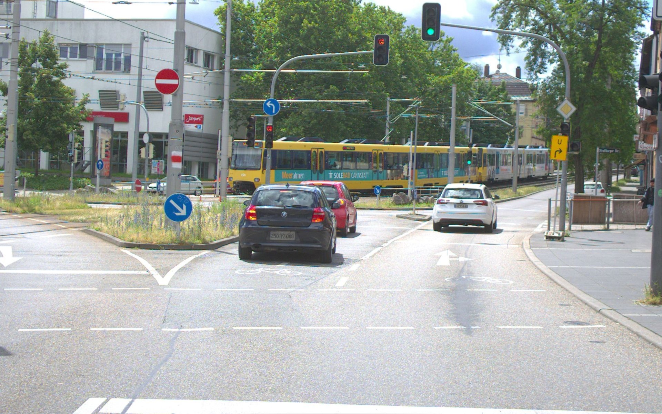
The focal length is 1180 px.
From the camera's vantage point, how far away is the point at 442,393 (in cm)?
869

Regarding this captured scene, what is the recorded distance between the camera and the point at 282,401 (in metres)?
8.22

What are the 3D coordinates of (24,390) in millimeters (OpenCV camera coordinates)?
(-2203, 1348, 8551)

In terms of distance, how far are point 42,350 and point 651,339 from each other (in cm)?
587

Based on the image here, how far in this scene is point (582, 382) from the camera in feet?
30.7

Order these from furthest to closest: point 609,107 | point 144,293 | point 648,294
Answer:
point 609,107, point 648,294, point 144,293

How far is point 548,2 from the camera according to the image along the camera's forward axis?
193 feet

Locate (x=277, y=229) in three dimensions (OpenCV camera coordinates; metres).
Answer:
(-0.91, 0.46, 20.86)

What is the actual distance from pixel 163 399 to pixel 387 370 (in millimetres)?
2188

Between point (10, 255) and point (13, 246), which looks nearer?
point (10, 255)

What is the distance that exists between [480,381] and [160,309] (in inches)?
207

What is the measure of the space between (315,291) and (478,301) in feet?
7.58

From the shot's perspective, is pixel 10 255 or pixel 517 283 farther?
pixel 10 255

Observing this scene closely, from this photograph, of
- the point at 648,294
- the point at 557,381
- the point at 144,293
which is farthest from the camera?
the point at 648,294

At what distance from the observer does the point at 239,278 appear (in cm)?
1786

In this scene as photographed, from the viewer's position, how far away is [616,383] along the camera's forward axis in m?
9.36

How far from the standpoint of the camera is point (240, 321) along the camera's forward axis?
1284 centimetres

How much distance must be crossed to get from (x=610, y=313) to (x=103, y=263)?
9.08 meters

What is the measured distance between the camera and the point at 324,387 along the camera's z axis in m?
8.69

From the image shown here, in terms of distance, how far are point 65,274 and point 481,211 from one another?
1931 centimetres

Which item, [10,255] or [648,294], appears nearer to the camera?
[648,294]

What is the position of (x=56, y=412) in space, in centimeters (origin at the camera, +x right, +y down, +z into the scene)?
(-177, 135, 771)

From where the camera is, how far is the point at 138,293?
50.2 feet
